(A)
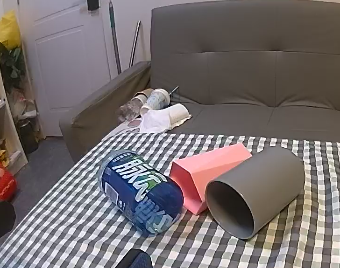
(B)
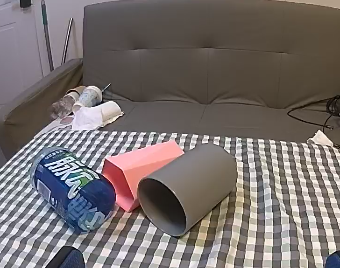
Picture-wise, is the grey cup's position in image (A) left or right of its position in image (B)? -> Right
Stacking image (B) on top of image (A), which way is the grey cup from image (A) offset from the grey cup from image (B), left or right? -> Right
